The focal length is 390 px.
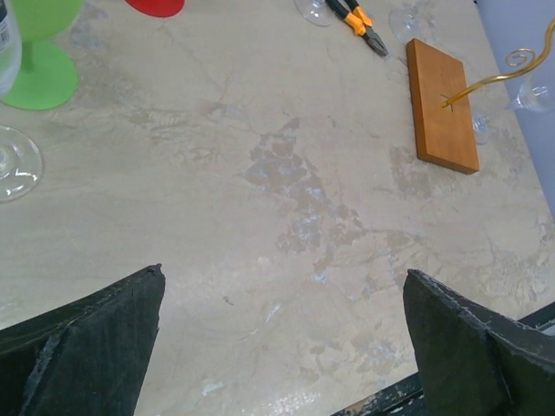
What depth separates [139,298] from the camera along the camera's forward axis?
12.5 centimetres

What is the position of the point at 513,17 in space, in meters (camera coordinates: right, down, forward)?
(0.509, -0.411, 0.804)

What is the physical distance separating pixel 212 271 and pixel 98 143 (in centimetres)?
16.0

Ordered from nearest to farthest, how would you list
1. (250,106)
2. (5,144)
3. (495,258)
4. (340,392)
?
(5,144)
(340,392)
(250,106)
(495,258)

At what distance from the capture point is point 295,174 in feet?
1.53

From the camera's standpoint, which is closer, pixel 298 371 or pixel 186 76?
pixel 298 371

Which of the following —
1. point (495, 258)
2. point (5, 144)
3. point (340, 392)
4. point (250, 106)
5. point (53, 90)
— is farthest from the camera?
point (495, 258)

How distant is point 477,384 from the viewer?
0.269ft

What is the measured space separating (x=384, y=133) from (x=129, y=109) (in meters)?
0.34

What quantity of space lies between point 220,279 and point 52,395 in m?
0.31

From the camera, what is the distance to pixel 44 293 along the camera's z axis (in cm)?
32.2

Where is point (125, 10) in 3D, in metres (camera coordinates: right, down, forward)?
(-0.161, -0.210, 0.426)

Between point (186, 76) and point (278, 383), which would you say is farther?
point (186, 76)

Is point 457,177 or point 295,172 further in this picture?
point 457,177

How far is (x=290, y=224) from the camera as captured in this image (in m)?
0.44

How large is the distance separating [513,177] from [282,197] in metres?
0.49

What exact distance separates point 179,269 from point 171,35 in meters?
0.26

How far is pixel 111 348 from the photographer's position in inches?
4.21

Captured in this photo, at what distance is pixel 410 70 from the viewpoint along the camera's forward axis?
2.038 feet

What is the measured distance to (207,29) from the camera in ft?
1.53

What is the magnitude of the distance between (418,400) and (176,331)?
1.003 feet

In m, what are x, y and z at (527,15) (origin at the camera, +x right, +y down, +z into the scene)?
(0.523, -0.403, 0.779)

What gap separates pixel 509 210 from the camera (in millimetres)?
652
